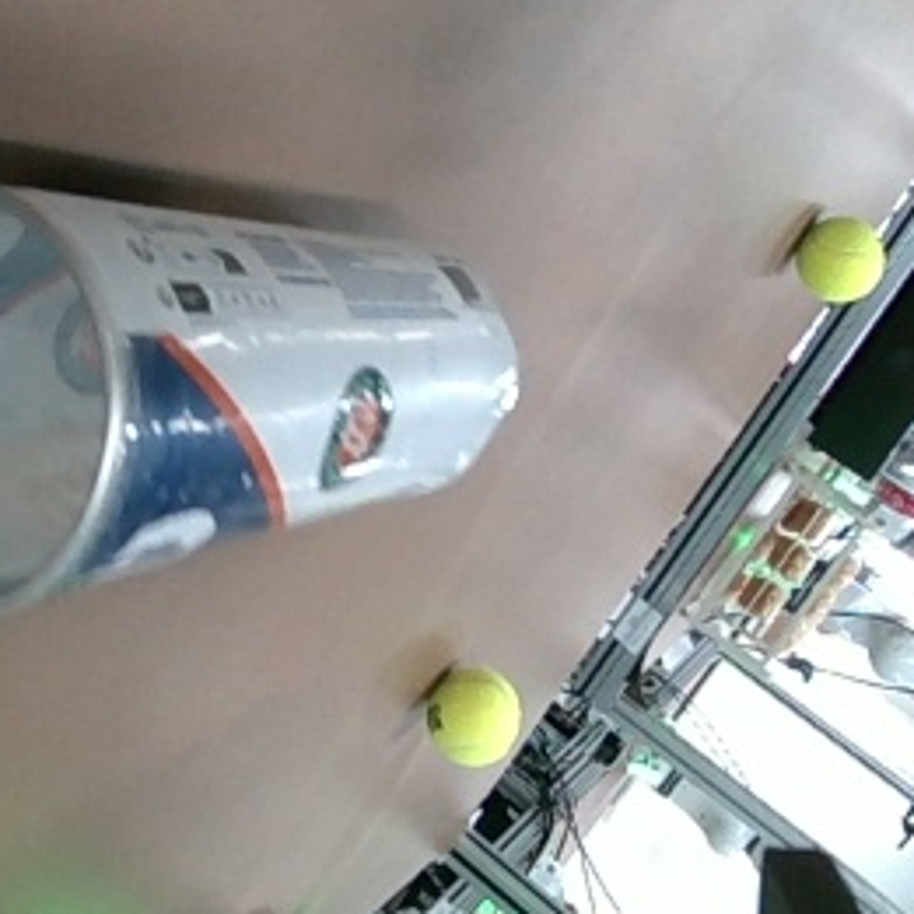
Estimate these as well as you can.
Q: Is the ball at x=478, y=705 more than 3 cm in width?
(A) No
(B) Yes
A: B
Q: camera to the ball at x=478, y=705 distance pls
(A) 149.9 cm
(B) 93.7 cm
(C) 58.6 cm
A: B
